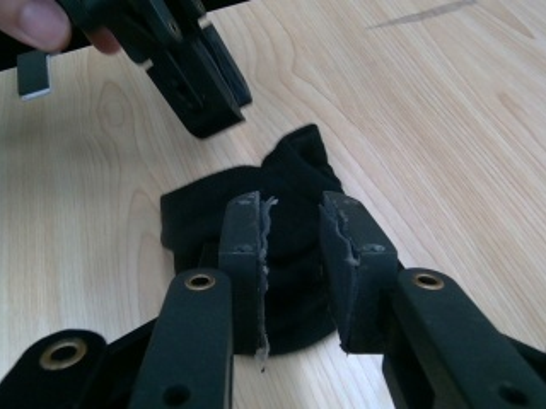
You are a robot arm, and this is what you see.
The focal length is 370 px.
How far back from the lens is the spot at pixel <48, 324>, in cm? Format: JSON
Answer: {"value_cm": 16.7}
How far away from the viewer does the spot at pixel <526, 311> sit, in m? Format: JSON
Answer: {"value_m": 0.163}
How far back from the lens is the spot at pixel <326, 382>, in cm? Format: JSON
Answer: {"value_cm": 15.2}
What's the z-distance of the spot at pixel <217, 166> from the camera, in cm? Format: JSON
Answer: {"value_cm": 21.0}
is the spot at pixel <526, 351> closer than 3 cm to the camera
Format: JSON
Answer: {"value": false}
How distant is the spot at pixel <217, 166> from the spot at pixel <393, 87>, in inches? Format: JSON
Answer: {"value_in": 4.8}
